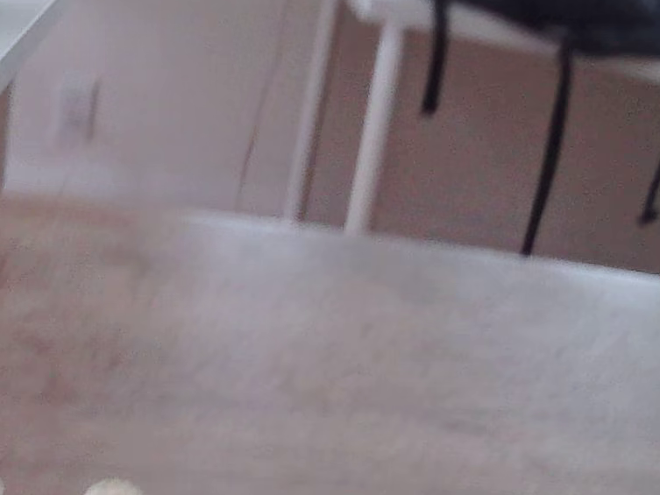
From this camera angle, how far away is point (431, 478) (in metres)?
0.37

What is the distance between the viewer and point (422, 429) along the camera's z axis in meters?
0.40

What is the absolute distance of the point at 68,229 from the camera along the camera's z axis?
49.5 cm

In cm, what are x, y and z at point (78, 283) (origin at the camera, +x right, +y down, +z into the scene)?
(-10.6, 1.5, 45.2)

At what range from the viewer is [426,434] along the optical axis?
39.9 cm

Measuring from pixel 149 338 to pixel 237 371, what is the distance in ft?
0.13

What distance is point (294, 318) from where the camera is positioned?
18.04 inches

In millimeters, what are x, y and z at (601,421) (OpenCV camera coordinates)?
(113, 70, 429)

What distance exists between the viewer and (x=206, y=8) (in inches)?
73.96

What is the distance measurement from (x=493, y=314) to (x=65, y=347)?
19.8 centimetres

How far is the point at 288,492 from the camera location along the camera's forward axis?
13.85 inches

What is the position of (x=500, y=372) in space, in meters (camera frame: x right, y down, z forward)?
(0.072, 0.052, 0.449)

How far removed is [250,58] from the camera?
192.6 centimetres

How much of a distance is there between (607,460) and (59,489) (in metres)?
0.21

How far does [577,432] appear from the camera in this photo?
16.41 inches
